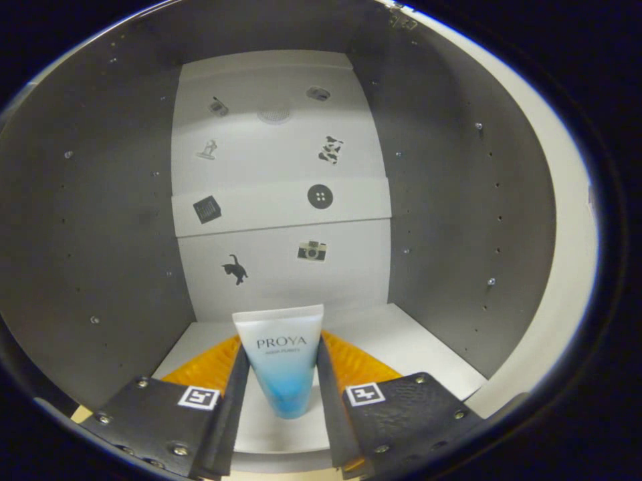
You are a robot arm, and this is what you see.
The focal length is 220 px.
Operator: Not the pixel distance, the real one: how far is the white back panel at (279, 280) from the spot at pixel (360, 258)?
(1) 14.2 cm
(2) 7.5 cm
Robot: (1) 14.2 cm
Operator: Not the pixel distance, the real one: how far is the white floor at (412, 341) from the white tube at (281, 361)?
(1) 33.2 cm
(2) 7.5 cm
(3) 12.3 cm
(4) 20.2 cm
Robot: (4) 20.2 cm
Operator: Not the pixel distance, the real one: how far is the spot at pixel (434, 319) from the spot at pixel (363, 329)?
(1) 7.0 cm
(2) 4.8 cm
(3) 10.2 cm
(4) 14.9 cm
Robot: (3) 10.2 cm
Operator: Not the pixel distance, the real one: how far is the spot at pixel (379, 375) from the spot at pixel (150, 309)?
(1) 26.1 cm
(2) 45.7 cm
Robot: (1) 26.1 cm
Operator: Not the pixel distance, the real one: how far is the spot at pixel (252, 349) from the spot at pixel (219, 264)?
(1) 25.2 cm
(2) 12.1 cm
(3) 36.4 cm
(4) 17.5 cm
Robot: (1) 25.2 cm
